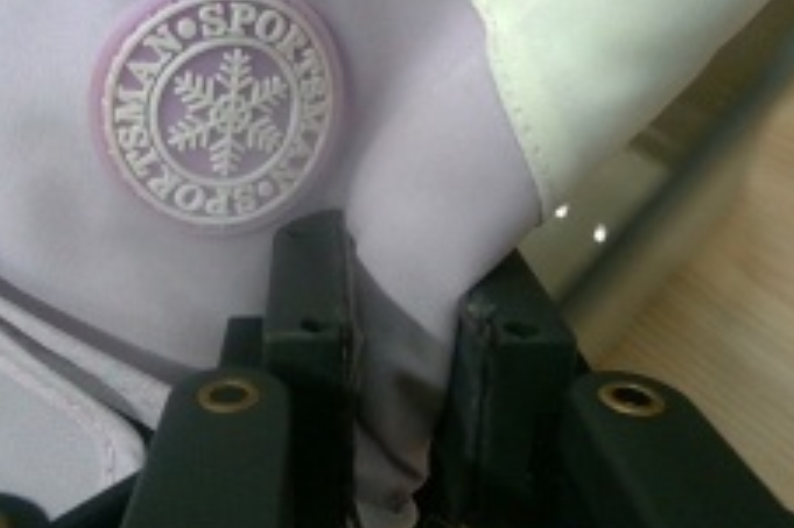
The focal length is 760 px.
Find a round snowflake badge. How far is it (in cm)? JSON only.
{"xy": [215, 96], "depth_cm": 8.5}
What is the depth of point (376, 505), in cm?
9.0
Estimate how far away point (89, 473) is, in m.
0.089
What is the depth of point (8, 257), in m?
0.091
